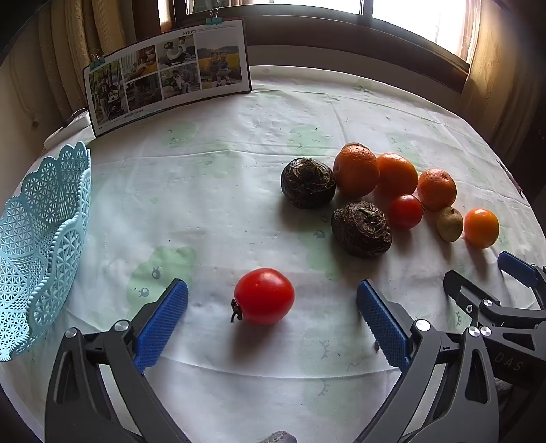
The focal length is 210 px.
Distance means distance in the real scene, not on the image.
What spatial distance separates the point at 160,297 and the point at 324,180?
0.123 m

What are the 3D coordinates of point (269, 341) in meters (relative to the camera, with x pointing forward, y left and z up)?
(0.098, 0.001, -0.062)

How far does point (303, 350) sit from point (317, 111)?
0.273 m

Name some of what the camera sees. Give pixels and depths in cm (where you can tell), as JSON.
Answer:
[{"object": "photo board", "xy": [167, 73], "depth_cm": 24.5}, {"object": "light blue lattice basket", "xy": [41, 245]}, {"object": "red tomato", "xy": [264, 295], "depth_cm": 8.9}, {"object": "small brown fruit", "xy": [449, 224], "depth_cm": 12.0}]

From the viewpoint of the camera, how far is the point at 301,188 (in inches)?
5.51

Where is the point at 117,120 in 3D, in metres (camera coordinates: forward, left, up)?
(0.256, 0.264, 0.178)

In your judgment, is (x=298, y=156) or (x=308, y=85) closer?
(x=298, y=156)

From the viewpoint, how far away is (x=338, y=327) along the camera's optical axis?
0.102 meters

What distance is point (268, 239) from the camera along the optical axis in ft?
0.443

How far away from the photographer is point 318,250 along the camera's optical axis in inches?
5.12

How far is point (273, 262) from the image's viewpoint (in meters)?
0.125

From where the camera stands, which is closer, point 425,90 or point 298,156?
point 298,156

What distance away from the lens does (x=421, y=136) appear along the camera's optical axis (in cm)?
23.7

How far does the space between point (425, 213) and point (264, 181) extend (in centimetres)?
14.3

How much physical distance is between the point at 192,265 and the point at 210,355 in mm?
56

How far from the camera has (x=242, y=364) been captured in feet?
0.297

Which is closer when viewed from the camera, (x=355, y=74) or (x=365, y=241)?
(x=365, y=241)

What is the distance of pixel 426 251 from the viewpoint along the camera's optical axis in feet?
0.415
